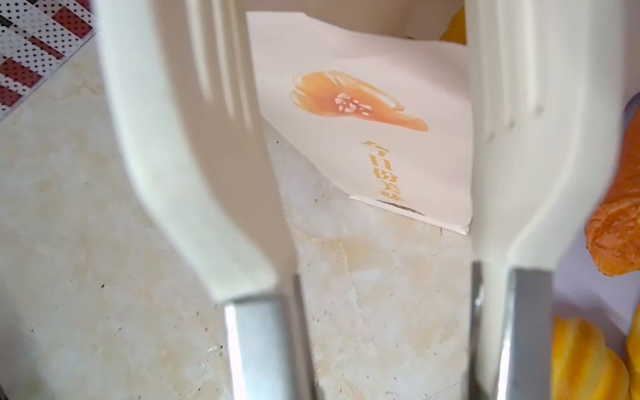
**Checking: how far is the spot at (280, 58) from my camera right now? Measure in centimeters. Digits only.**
14.6

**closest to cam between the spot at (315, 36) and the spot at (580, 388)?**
spot at (315, 36)

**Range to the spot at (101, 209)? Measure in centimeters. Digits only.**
46.4

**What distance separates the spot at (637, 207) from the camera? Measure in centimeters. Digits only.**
27.4

